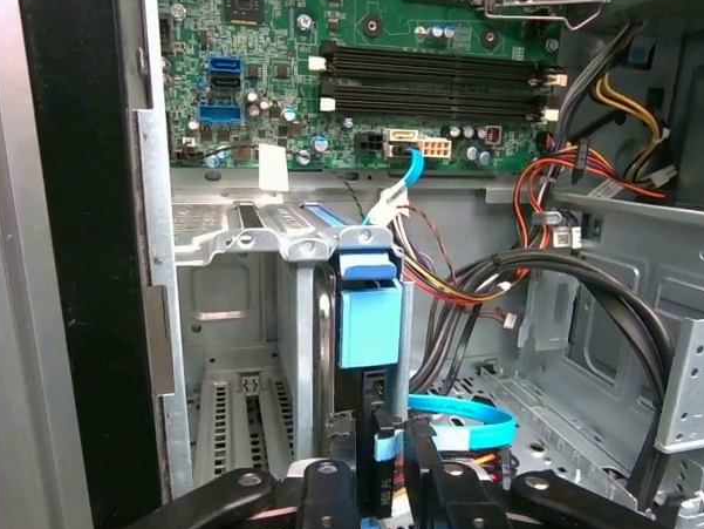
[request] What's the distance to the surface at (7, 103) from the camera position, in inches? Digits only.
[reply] 9.8
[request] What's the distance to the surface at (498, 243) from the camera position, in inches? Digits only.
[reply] 13.6
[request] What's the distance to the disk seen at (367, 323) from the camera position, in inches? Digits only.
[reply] 6.1
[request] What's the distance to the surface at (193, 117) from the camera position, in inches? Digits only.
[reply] 10.1
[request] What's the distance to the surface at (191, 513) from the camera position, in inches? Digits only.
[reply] 3.5
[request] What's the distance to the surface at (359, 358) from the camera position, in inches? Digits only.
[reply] 6.2
